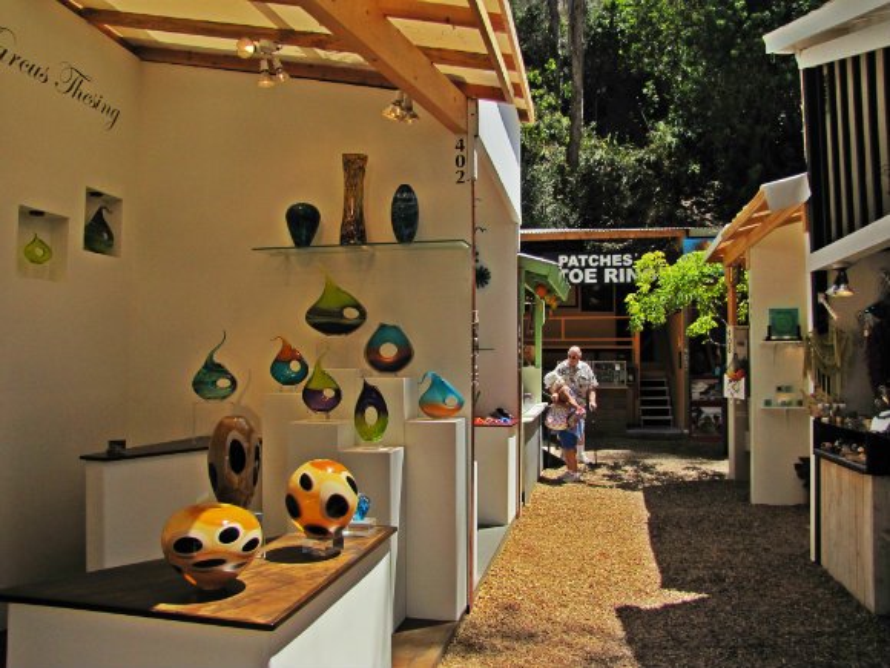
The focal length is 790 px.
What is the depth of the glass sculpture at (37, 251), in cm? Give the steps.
Edges: (26, 242), (48, 262)
Actual size ≈ 16.2 cm
Size in pixels = √((48 − 26)² + (262 − 242)²) = 30 px
Distance = focal length × actual size / size in pixels = 790 × 16.2 / 30 = 426.6 cm
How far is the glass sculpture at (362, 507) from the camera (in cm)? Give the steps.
Edges: (364, 492), (357, 522)
Actual size ≈ 13.6 cm
Size in pixels = √((364 − 357)² + (522 − 492)²) = 31 px
Distance = focal length × actual size / size in pixels = 790 × 13.6 / 31 = 346.6 cm
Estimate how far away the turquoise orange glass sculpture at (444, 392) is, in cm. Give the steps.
Edges: (435, 372), (435, 418)
Actual size ≈ 26.2 cm
Size in pixels = 418 − 372 = 46 px
Distance = focal length × actual size / size in pixels = 790 × 26.2 / 46 = 450.0 cm
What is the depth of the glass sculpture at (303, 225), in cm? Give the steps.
Edges: (303, 201), (303, 247)
Actual size ≈ 27.4 cm
Size in pixels = 247 − 201 = 46 px
Distance = focal length × actual size / size in pixels = 790 × 27.4 / 46 = 470.6 cm
